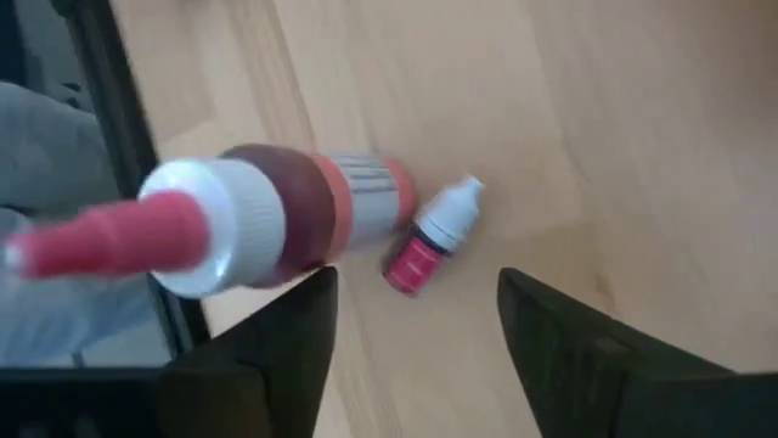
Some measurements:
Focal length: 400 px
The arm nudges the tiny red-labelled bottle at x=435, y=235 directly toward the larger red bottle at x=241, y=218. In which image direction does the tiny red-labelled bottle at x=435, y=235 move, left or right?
left

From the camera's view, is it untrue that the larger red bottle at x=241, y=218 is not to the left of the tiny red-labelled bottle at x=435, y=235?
yes

